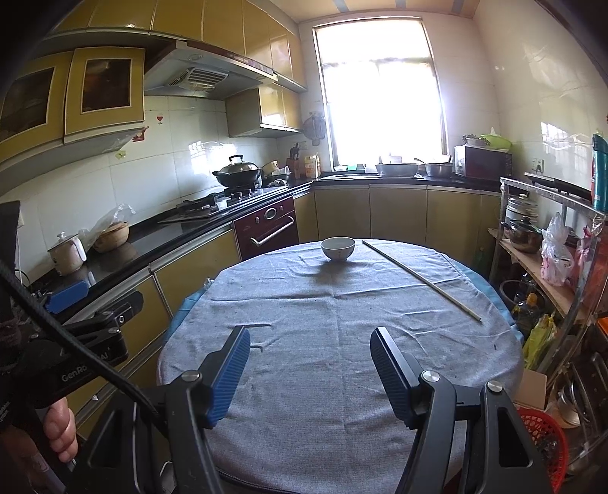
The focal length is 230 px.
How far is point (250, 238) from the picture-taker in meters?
1.07

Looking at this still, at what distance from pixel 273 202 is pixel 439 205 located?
1.14 m

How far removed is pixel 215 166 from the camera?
149.5 cm

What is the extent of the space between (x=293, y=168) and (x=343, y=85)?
1023mm

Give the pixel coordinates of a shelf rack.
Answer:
(551, 247)

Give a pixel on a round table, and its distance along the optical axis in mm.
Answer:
(323, 323), 497 mm

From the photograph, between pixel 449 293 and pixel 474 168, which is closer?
pixel 449 293

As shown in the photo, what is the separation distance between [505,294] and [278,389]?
1.12 m

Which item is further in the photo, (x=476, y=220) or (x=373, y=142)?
(x=373, y=142)

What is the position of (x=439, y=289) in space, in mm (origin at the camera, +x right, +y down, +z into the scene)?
(341, 56, 539)

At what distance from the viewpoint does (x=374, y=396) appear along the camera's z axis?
0.31 metres

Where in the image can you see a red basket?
[543,441]

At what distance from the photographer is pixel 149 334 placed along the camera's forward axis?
595 millimetres

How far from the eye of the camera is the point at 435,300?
1.665ft

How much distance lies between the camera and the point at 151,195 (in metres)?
1.06

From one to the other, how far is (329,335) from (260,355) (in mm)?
143

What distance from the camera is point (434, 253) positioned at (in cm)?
74.0

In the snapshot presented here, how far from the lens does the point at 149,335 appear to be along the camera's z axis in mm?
593

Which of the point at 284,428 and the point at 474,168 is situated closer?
the point at 284,428

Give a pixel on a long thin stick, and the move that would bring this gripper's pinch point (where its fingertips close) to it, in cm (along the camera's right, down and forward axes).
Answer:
(434, 287), offset (33.4, 1.6, 42.2)

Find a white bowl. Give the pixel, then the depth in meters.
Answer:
[337, 248], 0.776 meters

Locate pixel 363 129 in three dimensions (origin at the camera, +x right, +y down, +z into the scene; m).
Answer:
(0.538, -1.344, 1.931)
